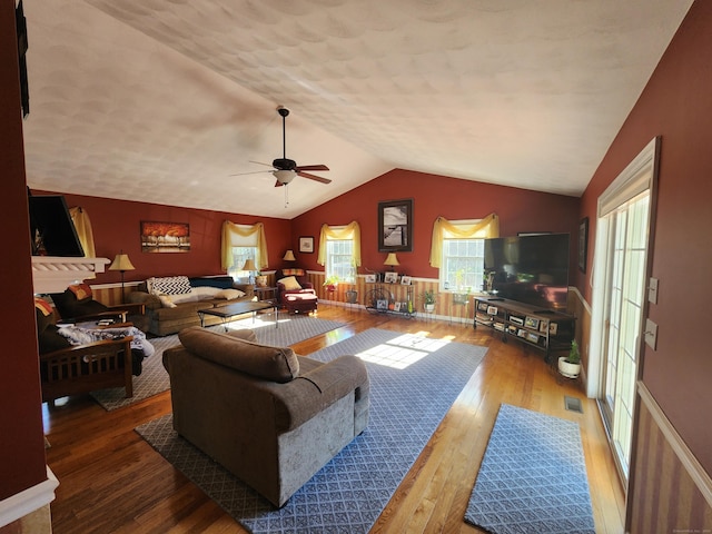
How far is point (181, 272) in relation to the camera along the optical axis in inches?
241

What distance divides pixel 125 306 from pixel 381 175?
5.20 metres

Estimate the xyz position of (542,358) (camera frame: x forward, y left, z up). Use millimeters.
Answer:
(3949, -2430, -1197)

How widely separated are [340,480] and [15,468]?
1.64m

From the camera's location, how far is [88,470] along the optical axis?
1.99 meters

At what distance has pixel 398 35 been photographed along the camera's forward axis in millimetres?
1553

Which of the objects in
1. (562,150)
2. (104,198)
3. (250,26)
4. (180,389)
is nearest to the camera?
(250,26)

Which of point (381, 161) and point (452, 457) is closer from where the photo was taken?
point (452, 457)

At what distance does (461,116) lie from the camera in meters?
2.40

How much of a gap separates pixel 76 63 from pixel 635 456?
4627mm

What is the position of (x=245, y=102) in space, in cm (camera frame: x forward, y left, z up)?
(341, 125, 185)

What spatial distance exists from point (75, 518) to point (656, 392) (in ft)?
9.59

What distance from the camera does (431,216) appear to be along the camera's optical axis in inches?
237

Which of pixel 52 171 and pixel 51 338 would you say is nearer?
pixel 51 338

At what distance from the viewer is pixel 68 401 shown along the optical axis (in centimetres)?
289

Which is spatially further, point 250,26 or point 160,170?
point 160,170

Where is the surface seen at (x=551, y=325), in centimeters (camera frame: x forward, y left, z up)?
(377, -243, -73)

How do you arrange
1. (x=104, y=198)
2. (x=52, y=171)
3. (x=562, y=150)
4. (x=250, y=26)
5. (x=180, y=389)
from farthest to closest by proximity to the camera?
(x=104, y=198) → (x=52, y=171) → (x=562, y=150) → (x=180, y=389) → (x=250, y=26)

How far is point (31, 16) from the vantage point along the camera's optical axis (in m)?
2.06

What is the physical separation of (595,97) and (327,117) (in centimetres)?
246

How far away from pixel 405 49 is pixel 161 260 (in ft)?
19.2

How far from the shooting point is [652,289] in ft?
4.37

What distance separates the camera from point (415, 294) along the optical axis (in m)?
6.31
